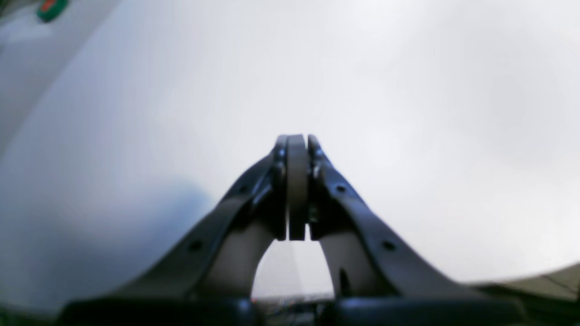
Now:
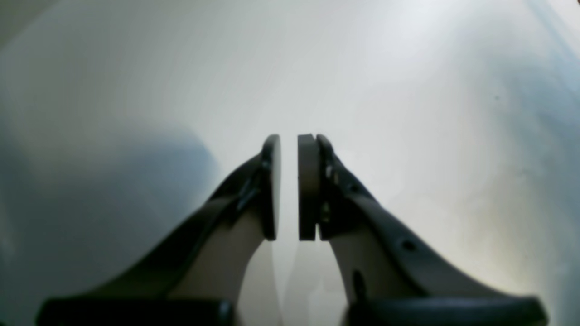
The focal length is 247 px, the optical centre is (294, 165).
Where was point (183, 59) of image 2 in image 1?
[153, 81]
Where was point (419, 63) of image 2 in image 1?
[329, 16]
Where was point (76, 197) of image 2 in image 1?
[108, 198]
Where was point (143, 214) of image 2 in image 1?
[152, 194]
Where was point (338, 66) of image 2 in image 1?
[265, 44]
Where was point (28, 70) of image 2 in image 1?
[56, 127]
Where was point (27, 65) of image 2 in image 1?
[55, 124]
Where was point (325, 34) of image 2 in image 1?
[250, 23]
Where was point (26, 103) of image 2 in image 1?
[61, 149]
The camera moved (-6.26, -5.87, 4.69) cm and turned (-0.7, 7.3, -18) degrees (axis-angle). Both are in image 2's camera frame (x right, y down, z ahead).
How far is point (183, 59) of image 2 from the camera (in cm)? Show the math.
Match in image 1: (153, 81)
Lens distortion: small
Without the rotation = (153, 81) rotated by (0.7, -7.3, 18) degrees = (145, 23)
Shift in x = 145 − 183 = -38 px
Pixels from centre = 145 − 294 = -149 px
Depth = (focal length × move right − pixels from centre × move ahead) ÷ shift = (247 × (-6.26) − (-149) × 4.69) ÷ (-38) = (-1546.22 − (-698.81)) ÷ (-38) = -847.41 ÷ (-38) = 22.3 cm
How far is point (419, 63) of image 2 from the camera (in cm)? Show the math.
Match in image 1: (329, 16)
Lens distortion: small
Without the rotation = (329, 16) rotated by (0.7, -7.3, 18) degrees = (342, 28)
Shift in x = 342 − 419 = -77 px
Pixels from centre = 342 − 294 = 48 px
Depth = (focal length × move right − pixels from centre × move ahead) ÷ shift = (247 × (-6.26) − 48 × 4.69) ÷ (-77) = (-1546.22 − 225.12) ÷ (-77) = -1771.34 ÷ (-77) = 23.0 cm
